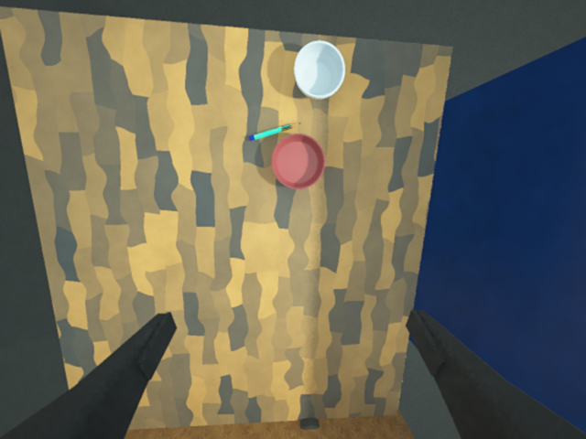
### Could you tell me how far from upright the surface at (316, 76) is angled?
90°

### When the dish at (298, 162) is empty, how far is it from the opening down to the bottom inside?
19 millimeters

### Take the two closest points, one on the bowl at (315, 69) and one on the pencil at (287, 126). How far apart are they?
41 millimeters

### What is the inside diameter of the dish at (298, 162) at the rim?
89 millimeters

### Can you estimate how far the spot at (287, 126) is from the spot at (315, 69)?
103 millimeters

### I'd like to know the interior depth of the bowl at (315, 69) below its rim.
28 millimeters

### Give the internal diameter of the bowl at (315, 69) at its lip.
74 millimeters

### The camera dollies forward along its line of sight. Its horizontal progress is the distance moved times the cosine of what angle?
78°

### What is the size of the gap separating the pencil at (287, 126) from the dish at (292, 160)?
16 millimeters

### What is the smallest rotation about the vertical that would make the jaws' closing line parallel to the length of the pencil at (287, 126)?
16°

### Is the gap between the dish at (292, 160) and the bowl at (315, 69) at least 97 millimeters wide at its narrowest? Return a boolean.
false

